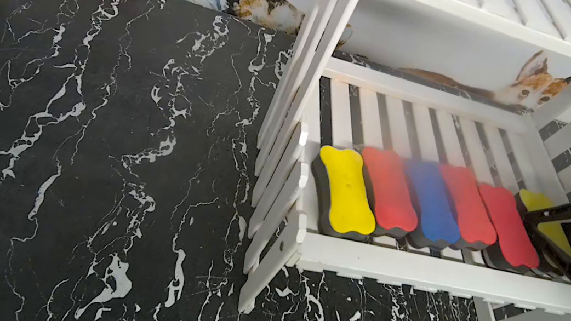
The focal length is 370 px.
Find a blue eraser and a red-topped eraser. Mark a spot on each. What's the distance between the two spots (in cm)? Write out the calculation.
Blue eraser: pixel (435, 234), depth ≈ 28.2 cm
Red-topped eraser: pixel (471, 216), depth ≈ 30.3 cm
Difference in the image plane ≈ 4.0 cm
Depth difference = 30.3 - 28.2 = 2.1 cm
Straight-line distance = √(difference in the image plane² + depth difference²) = √(4.0² + 2.1²) = 4.5 cm
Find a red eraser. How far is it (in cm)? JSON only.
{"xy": [515, 252], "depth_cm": 29.8}
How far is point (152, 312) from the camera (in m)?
0.33
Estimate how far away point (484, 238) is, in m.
0.29
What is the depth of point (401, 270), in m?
0.27
